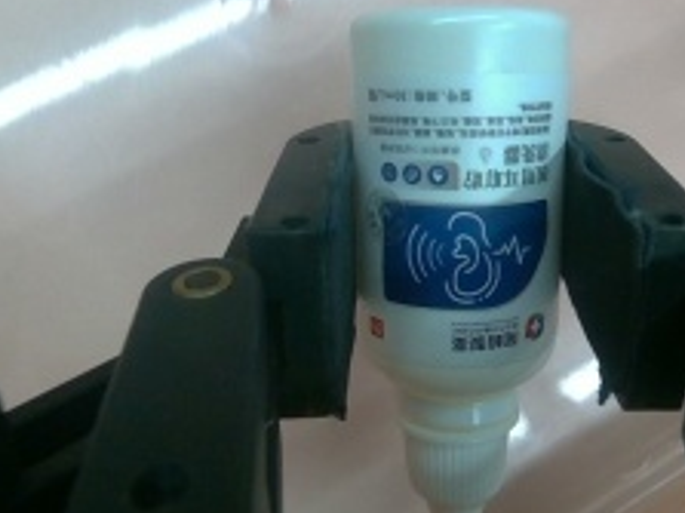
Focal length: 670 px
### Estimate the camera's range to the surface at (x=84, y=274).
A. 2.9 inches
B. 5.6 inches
B

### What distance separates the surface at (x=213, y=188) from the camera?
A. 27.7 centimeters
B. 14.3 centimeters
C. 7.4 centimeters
B

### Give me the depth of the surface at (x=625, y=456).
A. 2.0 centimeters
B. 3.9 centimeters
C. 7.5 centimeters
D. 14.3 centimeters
D

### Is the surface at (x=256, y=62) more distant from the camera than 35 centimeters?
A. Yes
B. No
B

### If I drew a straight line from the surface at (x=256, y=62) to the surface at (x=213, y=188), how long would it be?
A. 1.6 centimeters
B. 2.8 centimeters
B

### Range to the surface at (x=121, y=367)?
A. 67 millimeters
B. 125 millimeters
A

